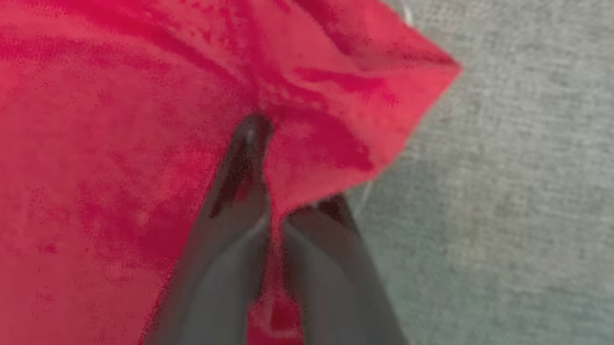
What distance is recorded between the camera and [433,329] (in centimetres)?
11.2

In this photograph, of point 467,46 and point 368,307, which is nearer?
point 368,307

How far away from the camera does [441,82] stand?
9.6 centimetres

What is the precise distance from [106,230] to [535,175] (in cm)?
7.7

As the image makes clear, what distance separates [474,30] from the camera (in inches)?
3.77

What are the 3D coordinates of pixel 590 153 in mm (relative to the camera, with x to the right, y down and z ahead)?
(49, -4, 103)

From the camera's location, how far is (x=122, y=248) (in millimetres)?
105

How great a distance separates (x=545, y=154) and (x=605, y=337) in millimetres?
37

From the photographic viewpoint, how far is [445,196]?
0.10 metres

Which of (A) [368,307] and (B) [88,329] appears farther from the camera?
(B) [88,329]

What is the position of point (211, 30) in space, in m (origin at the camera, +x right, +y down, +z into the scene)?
(-0.016, -0.024, 0.094)

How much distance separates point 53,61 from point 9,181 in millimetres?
24

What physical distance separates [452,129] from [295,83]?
0.03m

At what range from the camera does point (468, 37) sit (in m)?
0.10

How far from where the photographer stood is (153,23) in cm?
9.4

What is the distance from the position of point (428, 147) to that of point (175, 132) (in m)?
0.04

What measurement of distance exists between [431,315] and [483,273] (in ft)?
0.04

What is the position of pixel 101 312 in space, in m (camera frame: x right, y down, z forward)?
(-0.038, 0.026, 0.107)

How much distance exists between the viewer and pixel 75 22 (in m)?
0.09

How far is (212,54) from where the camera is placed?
0.10 meters
